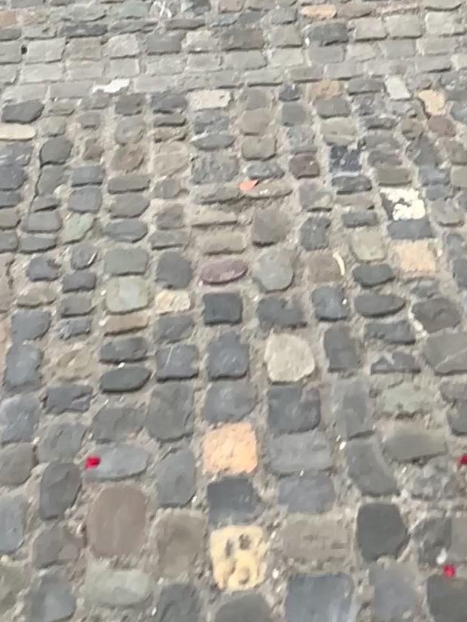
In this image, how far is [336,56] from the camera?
3060 mm

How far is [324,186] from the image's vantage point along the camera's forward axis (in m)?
2.61

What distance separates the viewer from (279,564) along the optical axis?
6.01ft

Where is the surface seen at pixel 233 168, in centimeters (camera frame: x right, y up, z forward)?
(0, 32, 268)

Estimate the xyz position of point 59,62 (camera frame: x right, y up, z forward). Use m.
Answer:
(-0.46, 0.65, 3.12)

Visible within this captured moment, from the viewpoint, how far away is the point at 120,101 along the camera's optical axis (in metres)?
2.94

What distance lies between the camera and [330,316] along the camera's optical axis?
2272mm

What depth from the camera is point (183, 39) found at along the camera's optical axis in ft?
10.4

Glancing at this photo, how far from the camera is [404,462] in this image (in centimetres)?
198

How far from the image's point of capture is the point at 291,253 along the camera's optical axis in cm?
243

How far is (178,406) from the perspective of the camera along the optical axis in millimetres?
2110

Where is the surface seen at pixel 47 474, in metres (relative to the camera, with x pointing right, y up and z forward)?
(-0.30, -0.26, 2.00)
